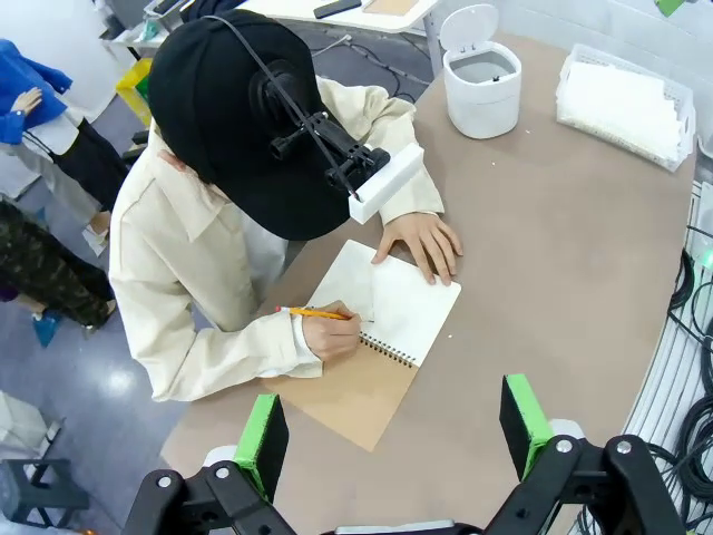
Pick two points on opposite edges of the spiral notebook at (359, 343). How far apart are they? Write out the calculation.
Actual size ≈ 28.0 cm
Edge pixels: (316, 419), (406, 262)
Size in the image = √((406 − 316)² + (419 − 262)²) = 181 px
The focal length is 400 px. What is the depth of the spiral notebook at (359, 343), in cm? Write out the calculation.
Depth = focal length × actual size ÷ size in the image = 400 × 28.0 ÷ 181 = 61.9 cm
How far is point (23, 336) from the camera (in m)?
1.97
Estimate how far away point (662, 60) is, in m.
1.29
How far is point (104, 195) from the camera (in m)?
1.60
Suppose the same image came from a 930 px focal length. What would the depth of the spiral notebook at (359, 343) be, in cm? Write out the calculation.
Depth = focal length × actual size ÷ size in the image = 930 × 28.0 ÷ 181 = 143.9 cm
